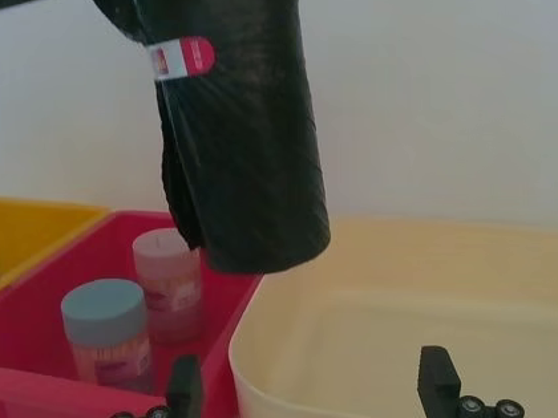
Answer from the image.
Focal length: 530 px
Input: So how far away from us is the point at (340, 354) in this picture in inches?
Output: 15.2
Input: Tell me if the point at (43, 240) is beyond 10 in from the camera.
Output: Yep
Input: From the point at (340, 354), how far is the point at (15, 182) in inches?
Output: 17.0
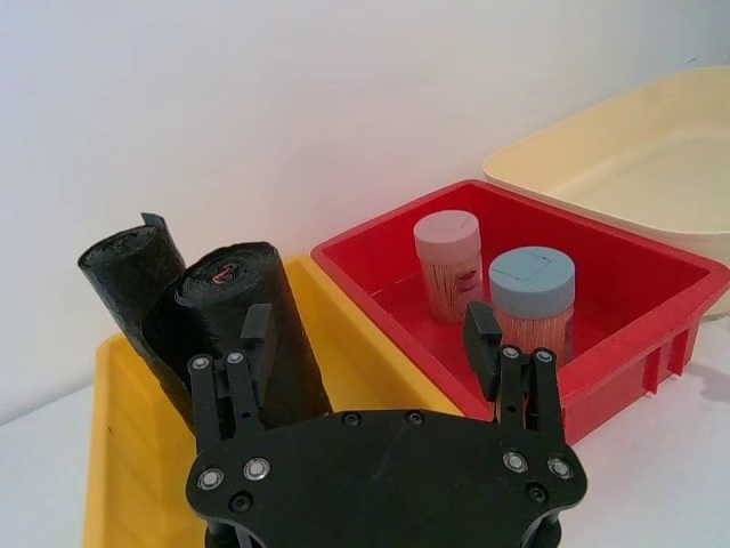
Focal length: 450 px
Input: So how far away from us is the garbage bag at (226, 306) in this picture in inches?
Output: 6.9
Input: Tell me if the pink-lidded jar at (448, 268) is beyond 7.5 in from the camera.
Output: Yep
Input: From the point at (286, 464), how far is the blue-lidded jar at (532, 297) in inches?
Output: 7.2
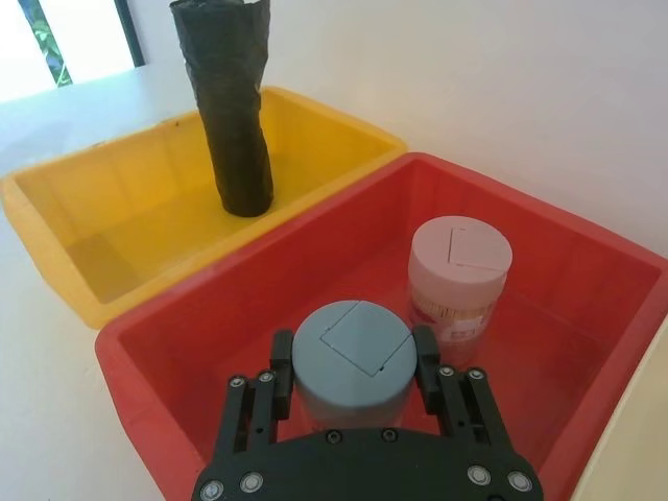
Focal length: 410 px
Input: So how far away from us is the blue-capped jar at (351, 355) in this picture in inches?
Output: 6.0
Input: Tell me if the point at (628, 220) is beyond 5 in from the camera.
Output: Yep
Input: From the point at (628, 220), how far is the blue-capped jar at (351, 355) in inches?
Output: 8.9
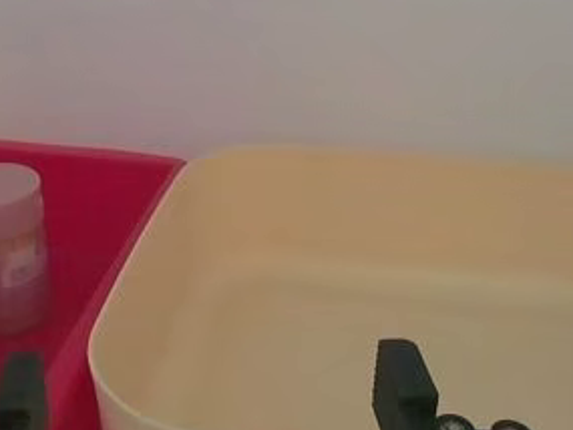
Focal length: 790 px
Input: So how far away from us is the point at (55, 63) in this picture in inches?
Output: 19.5
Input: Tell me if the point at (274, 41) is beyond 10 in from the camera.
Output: Yep
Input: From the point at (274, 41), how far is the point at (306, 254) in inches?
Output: 5.0
